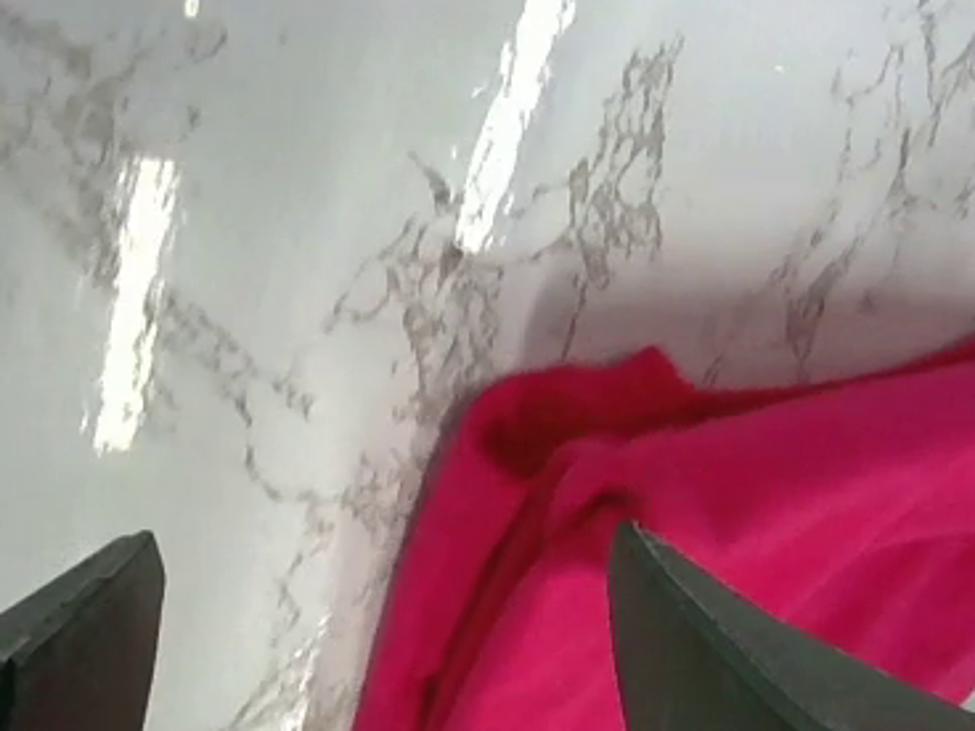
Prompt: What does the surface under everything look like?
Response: Glossy white marble with grey-brown veins

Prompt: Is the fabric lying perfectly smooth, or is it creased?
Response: It is creased, with folds bunched up near its corner.

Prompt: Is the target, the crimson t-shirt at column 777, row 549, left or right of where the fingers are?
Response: right

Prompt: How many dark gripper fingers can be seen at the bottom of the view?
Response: Two

